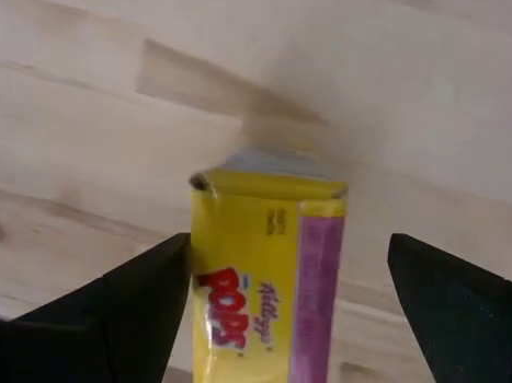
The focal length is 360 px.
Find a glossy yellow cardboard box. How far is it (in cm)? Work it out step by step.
Location: (263, 278)
Edges: (191, 267), (338, 267)
Size in the image = 338 - 191 = 147 px
Real size ≈ 3.9 cm
Distance = focal length × real size / size in the image = 360 × 3.9 / 147 = 9.6 cm
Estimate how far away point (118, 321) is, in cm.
6.2
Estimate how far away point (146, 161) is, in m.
0.226
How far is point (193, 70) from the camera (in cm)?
21.1
